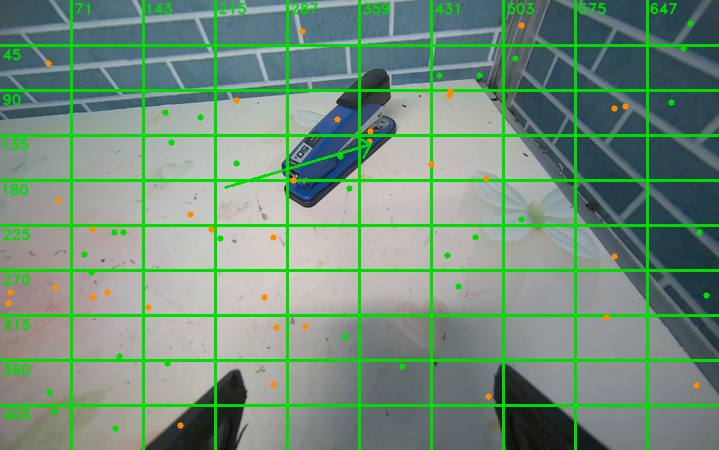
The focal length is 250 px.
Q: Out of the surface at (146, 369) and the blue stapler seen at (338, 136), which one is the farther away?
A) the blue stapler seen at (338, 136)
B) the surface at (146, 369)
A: A
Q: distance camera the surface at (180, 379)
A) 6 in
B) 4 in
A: A
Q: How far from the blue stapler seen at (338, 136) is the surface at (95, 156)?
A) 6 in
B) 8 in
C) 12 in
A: C
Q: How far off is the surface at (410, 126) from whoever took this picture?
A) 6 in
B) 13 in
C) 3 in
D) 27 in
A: B
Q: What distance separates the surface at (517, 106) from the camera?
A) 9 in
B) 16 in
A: B
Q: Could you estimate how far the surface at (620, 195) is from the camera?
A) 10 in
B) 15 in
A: A
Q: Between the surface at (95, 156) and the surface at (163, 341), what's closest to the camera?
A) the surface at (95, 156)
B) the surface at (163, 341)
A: B
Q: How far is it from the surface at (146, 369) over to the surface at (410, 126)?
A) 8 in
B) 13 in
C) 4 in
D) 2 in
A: B
